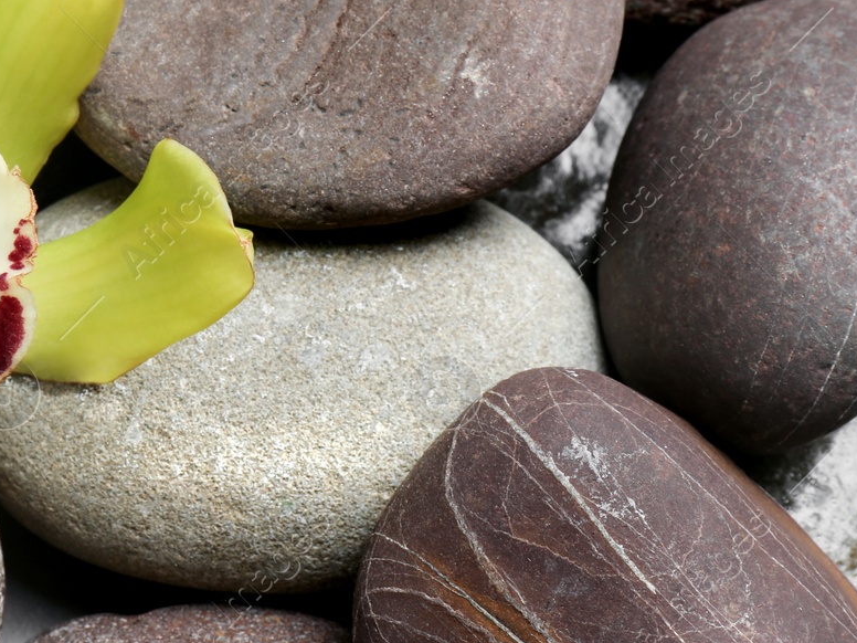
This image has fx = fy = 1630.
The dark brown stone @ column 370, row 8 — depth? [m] Its depth is about 0.199 m.
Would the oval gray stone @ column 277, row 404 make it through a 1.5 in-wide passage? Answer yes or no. No
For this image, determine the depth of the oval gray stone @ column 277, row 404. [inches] Its depth is about 7.9 in.
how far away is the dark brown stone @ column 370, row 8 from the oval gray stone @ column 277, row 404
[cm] Just about 5.0 cm.
